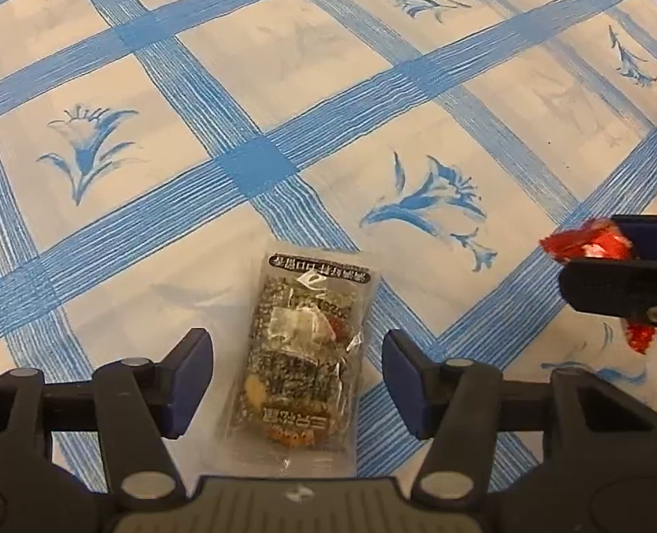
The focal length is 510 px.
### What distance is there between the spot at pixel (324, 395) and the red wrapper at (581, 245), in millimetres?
97 millimetres

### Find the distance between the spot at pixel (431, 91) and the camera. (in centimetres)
25.3 centimetres

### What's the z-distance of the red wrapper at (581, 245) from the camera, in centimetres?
15.6 centimetres

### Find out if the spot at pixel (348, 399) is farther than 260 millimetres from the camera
No

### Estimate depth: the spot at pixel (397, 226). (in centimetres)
21.3 centimetres

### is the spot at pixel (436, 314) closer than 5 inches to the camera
No

